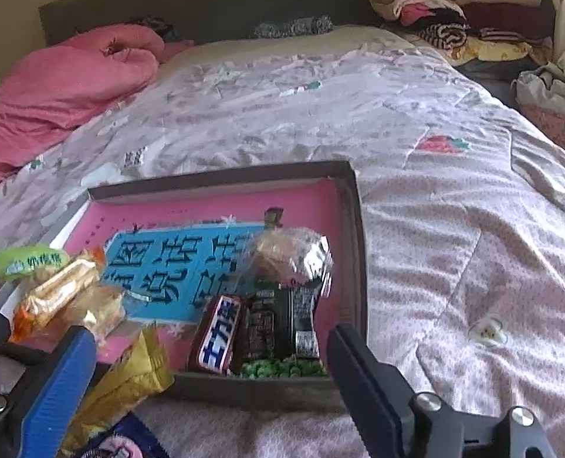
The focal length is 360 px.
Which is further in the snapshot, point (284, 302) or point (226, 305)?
point (226, 305)

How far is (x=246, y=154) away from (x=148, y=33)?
1140mm

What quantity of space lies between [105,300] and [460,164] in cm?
37.1

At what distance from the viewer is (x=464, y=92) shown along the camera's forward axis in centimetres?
60.3

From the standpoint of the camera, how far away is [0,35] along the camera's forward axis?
6.030 ft

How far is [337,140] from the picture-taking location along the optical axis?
0.464 meters

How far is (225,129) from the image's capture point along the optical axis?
1.818 ft

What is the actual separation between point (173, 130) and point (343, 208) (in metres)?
0.382

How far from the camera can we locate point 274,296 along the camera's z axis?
0.665 ft

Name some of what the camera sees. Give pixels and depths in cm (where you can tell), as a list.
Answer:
- clear-wrapped round cake (291, 257)
- chocolate bar (221, 331): 20.6 cm
- quilt (482, 234): 26.6 cm
- pink blanket (13, 134): 61.6 cm

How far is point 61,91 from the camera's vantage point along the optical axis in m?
0.676

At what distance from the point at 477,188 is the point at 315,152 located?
0.668 ft

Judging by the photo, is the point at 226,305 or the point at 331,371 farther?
the point at 226,305

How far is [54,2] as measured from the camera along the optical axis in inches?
67.43

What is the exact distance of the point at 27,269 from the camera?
267 mm

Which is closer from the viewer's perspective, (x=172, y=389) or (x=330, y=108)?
(x=172, y=389)

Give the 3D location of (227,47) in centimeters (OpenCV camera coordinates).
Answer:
(-23.4, -87.8, 156.4)

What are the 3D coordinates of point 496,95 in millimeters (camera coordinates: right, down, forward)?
(909, -537, 1226)
